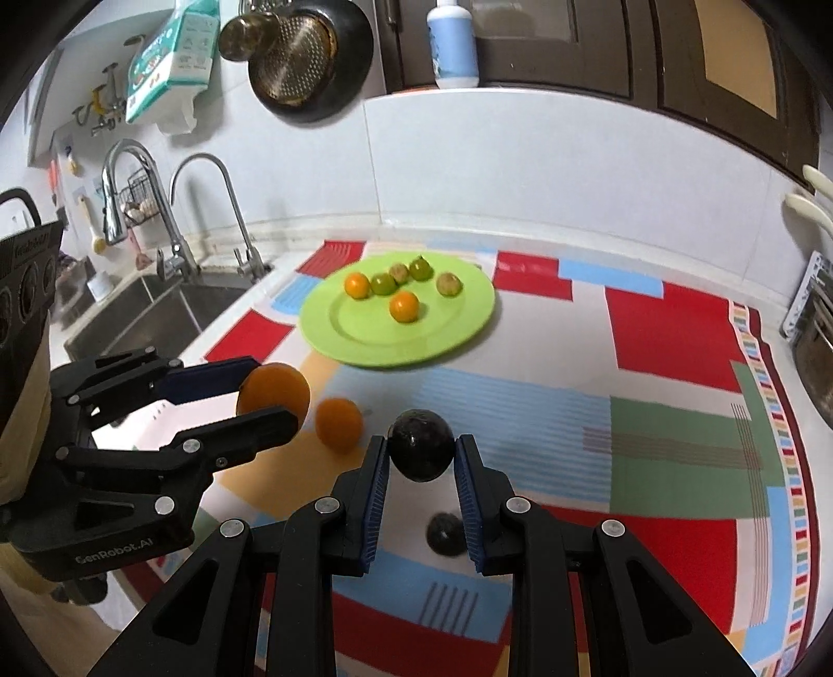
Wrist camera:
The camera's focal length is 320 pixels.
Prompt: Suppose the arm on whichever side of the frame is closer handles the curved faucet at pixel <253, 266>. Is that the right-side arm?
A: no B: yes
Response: A

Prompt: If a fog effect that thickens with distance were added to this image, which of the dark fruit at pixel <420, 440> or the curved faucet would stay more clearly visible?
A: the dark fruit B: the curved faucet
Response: A

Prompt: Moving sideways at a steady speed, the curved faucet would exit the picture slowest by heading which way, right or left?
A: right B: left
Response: A

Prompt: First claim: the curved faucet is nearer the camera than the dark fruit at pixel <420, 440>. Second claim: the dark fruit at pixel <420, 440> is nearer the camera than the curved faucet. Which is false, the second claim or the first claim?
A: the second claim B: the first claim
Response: B

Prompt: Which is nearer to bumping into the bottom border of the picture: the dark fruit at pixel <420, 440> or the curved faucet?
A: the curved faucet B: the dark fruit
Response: B

